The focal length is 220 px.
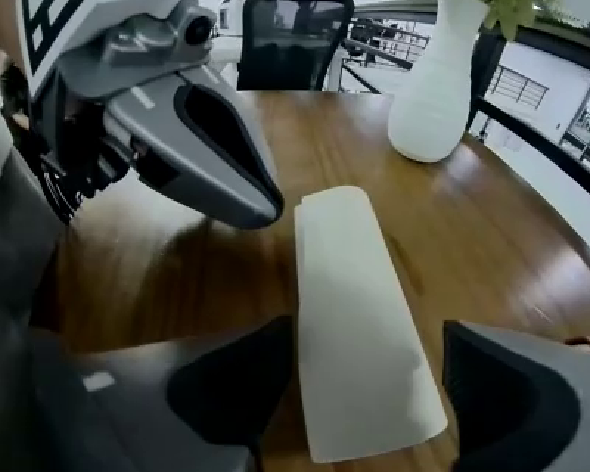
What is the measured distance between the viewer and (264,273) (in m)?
0.16

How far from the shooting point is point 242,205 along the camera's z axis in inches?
4.71

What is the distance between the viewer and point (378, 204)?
201 millimetres

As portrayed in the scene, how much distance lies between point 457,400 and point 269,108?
16.77 inches

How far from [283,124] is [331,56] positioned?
0.68 metres

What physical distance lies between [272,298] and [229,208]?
64 mm

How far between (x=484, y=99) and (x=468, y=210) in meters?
0.40

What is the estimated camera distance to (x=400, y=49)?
3031mm

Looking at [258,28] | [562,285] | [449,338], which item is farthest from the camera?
[258,28]

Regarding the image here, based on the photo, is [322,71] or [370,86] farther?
[370,86]

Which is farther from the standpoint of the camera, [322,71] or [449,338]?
[322,71]

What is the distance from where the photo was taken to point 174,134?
0.10m

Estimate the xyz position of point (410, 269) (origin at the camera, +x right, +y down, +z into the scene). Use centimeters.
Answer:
(8.7, 2.7, 15.4)

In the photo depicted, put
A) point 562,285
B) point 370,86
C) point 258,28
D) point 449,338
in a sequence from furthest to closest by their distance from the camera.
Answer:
point 370,86 > point 258,28 > point 562,285 > point 449,338

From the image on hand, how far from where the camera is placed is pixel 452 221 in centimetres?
18.1

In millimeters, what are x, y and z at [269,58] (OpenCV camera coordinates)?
(-153, -735, 802)

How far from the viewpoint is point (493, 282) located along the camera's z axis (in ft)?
0.45

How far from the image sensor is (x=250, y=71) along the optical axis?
861 millimetres

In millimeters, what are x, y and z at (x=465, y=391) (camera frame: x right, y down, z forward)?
(53, 56, 54)

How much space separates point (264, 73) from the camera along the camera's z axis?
845 millimetres

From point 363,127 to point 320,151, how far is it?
10.8 centimetres

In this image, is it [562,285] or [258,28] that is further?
[258,28]

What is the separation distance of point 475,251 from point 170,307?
0.804 ft
